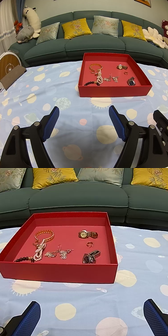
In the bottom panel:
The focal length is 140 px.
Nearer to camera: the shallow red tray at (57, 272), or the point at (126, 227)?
the shallow red tray at (57, 272)
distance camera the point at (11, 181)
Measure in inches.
43.7 in
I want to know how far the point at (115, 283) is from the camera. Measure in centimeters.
24.8 cm
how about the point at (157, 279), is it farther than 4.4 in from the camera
yes
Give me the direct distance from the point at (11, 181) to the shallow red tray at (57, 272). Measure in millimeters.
1338 mm
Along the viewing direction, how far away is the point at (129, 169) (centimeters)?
113.7 cm
